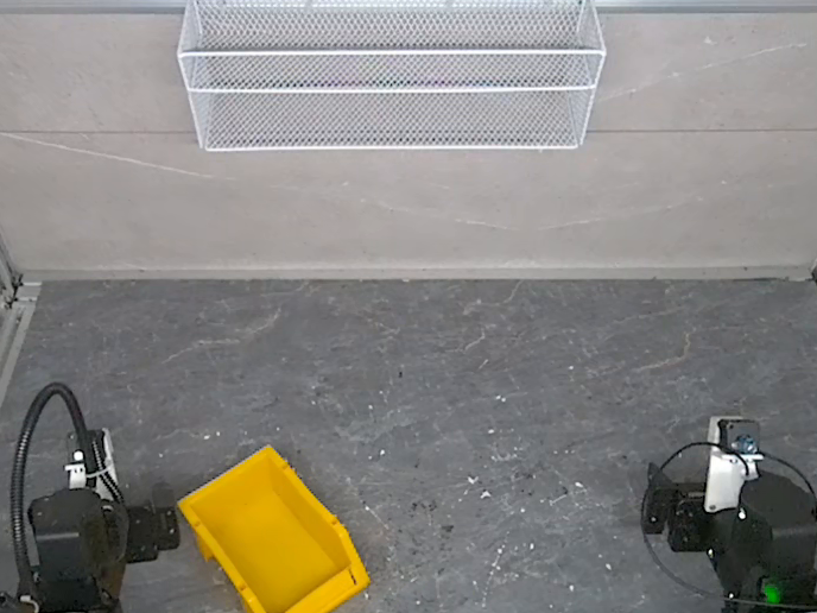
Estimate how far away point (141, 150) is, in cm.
110.0
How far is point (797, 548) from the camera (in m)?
0.711
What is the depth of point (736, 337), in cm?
117.2
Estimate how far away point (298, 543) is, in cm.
96.0
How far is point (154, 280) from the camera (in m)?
1.242
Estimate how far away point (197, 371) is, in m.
1.129
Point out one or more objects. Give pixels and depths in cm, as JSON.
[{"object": "yellow plastic bin", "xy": [299, 563], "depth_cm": 95.9}, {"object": "white wire mesh basket", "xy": [290, 80], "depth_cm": 90.5}]
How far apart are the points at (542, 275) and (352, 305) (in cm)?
28.3
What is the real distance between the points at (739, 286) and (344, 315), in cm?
56.5
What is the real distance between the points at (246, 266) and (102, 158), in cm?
25.7
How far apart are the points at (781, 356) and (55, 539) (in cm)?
92.8
